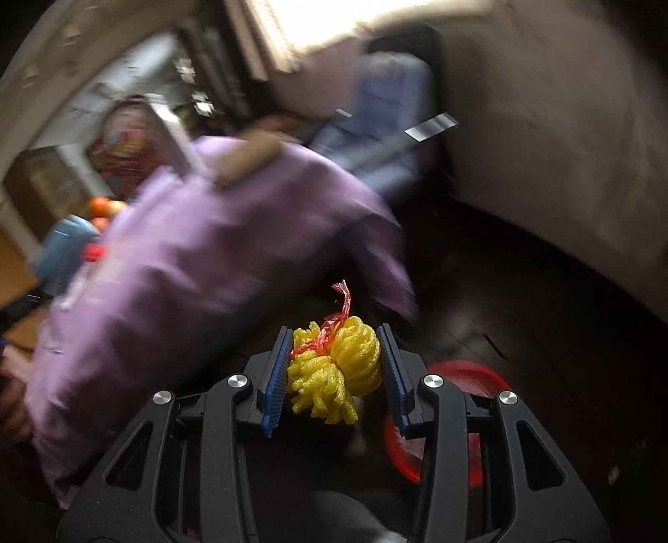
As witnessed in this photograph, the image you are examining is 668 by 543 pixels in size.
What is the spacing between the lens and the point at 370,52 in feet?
2.195

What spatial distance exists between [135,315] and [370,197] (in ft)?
0.835

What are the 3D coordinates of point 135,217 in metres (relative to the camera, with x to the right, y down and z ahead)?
(-0.471, -0.117, 0.461)

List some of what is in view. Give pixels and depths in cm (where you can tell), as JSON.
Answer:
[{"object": "foam net", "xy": [334, 370]}, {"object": "basket", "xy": [480, 376], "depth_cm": 34.6}]

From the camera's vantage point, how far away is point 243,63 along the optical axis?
4.301ft

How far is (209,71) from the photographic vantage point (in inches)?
67.66

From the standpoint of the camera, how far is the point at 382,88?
0.643m

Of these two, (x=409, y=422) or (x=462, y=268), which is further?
(x=462, y=268)

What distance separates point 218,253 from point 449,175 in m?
0.691

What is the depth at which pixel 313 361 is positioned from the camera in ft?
0.335

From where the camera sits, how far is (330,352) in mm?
107

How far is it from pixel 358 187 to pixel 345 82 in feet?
3.815

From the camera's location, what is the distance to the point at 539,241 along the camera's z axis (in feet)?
2.515

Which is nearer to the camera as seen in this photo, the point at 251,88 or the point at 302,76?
the point at 302,76

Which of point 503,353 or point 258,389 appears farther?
point 503,353

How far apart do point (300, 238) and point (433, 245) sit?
3.212ft

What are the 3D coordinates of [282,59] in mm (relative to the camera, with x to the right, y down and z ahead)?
(-290, -1145, 1050)

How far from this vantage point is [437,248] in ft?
3.513
